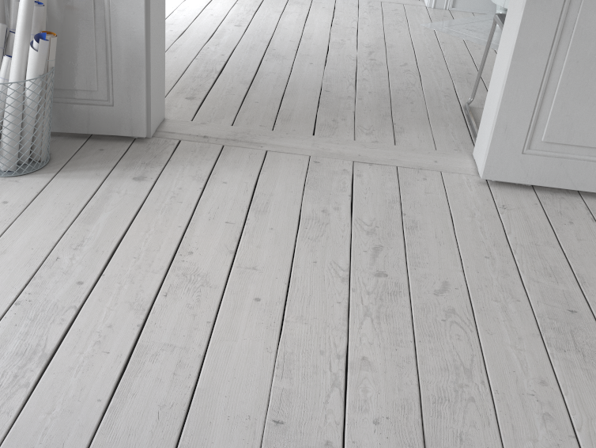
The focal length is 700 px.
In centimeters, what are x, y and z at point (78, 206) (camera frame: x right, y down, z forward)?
(-72, -6, 226)

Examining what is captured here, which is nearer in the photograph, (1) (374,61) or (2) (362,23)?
(1) (374,61)

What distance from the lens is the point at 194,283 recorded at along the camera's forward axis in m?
1.95

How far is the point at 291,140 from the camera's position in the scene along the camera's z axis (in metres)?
2.89

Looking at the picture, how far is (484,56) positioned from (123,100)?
1721 mm

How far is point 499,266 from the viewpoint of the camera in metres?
2.20

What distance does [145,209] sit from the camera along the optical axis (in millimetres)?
2287

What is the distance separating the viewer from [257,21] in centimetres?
455

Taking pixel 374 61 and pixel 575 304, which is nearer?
pixel 575 304

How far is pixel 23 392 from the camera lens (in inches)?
60.2

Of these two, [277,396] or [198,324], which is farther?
[198,324]

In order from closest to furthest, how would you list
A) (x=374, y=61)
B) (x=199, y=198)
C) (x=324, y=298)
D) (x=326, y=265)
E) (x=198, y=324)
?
(x=198, y=324) → (x=324, y=298) → (x=326, y=265) → (x=199, y=198) → (x=374, y=61)

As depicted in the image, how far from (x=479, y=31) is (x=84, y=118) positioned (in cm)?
314

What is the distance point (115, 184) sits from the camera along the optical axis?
7.93 feet

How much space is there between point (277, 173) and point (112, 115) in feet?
2.23

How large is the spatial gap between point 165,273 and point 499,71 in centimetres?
150

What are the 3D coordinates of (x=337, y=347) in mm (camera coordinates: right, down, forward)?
(98, 312, 1776)

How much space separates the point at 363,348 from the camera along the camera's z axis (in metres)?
1.78

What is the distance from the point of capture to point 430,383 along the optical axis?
66.9 inches

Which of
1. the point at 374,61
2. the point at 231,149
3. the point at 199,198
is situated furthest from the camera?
the point at 374,61

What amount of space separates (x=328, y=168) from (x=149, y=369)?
128cm

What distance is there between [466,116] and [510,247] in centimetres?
118

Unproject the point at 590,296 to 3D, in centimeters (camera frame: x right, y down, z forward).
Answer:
(86, 21, 210)
